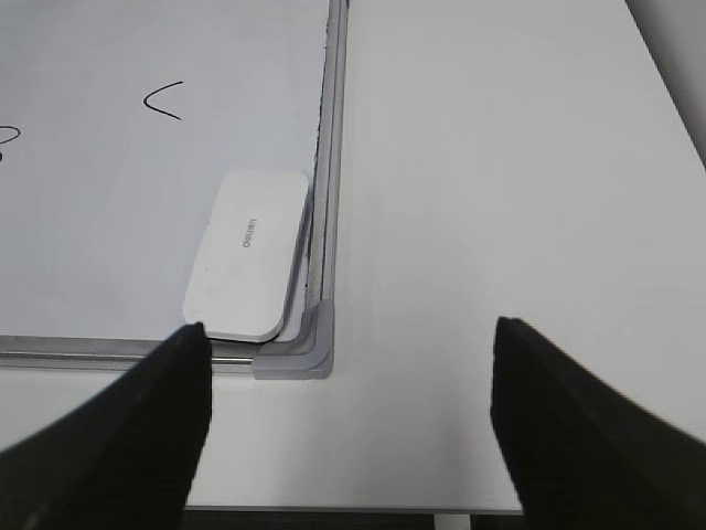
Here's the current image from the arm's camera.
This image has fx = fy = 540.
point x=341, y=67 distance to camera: 50.6 cm
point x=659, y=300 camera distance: 37.5 cm
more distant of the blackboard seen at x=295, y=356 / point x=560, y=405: the blackboard seen at x=295, y=356
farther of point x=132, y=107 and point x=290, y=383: point x=132, y=107
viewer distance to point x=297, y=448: 31.6 cm
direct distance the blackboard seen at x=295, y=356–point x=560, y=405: 25.9 cm
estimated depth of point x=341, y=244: 39.8 cm
